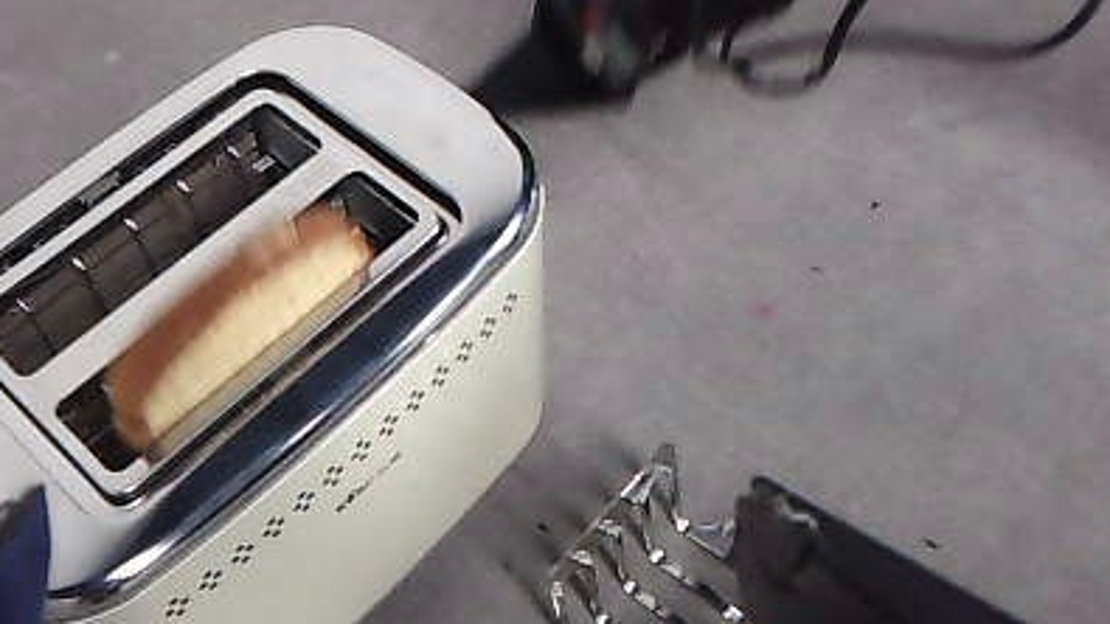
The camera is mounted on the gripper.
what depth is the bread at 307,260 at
436 mm or so.
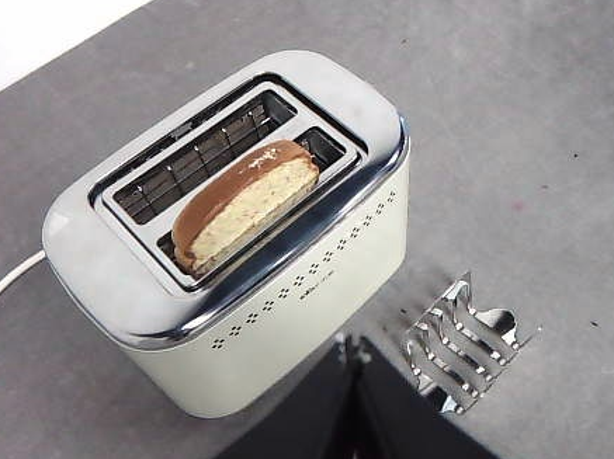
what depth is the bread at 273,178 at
418 mm or so.
